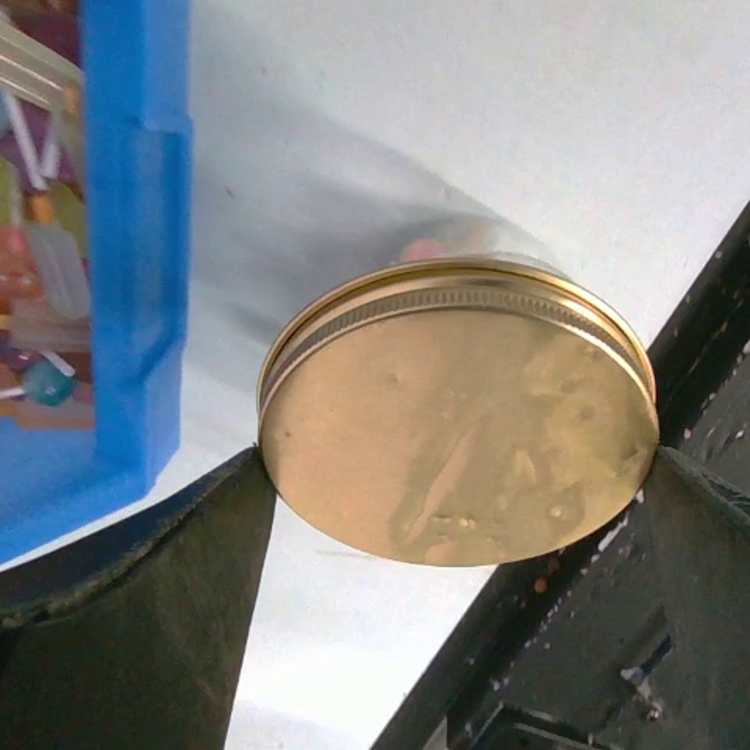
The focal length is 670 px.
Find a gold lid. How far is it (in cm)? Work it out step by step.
Pixel: (457, 410)
Edge pixels: (261, 426), (654, 398)
Apparent size = sqrt((654 - 261)^2 + (426 - 398)^2) = 394 px
True size ≈ 7.5 cm
Distance from the camera = focal length * true size / apparent size = 670 * 7.5 / 394 = 12.8 cm
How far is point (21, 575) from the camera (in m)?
0.077
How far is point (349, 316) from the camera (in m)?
0.117
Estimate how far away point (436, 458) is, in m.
0.133
